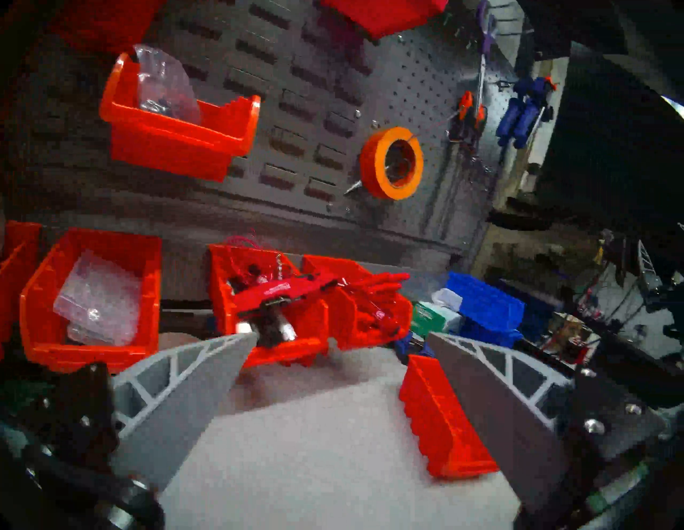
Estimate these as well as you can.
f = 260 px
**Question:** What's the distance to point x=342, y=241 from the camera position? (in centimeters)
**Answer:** Depth: 47.8 cm.

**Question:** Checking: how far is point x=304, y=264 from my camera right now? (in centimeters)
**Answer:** Roughly 39.7 cm from the viewpoint.

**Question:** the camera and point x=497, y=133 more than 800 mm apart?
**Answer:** No.

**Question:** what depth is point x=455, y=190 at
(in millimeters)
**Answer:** 587 mm, roughly.

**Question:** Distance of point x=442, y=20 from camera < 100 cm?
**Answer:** Yes.

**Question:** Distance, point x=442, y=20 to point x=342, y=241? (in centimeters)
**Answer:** Roughly 46.2 cm in a straight line.

